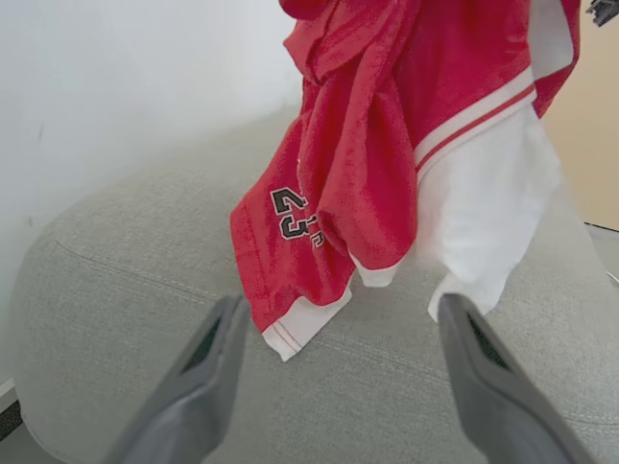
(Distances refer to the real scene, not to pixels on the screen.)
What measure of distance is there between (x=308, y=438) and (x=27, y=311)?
26.2 cm

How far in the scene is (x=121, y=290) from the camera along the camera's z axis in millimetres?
368

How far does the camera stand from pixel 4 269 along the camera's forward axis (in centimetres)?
51.9

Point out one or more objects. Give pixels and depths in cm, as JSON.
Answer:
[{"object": "clothing", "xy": [388, 99], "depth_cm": 24.8}]

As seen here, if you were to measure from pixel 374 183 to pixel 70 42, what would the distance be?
1.440 feet

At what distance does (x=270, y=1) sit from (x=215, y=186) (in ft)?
2.03

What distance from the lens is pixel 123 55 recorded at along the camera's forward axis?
614 mm

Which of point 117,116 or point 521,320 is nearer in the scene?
point 521,320

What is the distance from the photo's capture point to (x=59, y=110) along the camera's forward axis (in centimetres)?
54.1

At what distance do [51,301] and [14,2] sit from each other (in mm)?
290

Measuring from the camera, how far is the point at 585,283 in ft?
1.36

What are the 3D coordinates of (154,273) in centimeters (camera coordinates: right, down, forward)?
(-12.0, 3.3, 37.0)

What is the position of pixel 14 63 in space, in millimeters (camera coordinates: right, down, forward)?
(-287, -164, 475)

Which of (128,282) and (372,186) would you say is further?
(128,282)

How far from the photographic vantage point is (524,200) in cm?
25.7

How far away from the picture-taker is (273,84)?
105.2 cm

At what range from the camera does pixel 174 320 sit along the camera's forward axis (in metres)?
0.35

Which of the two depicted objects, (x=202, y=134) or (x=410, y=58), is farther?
(x=202, y=134)
